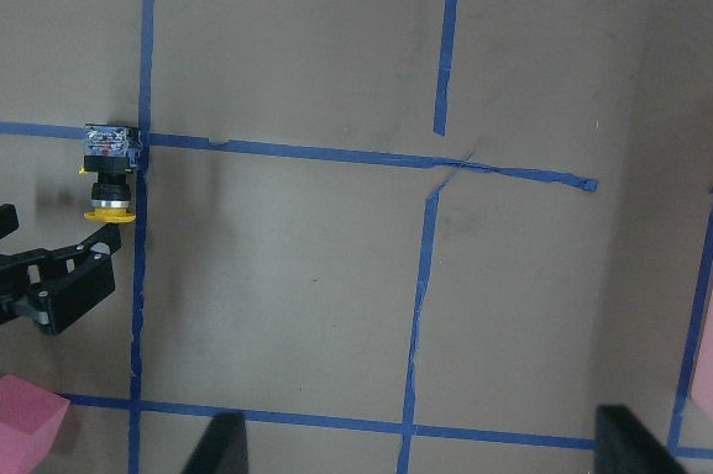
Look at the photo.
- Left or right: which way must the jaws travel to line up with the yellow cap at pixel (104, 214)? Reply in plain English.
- The yellow cap at pixel (104, 214) is positioned to the gripper's left.
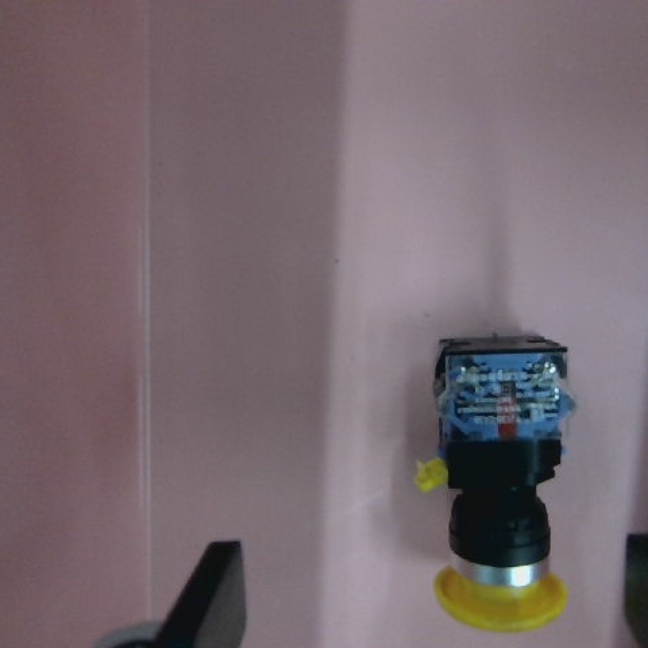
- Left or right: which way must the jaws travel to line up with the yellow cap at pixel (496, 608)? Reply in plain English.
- The yellow cap at pixel (496, 608) is positioned to the gripper's right.
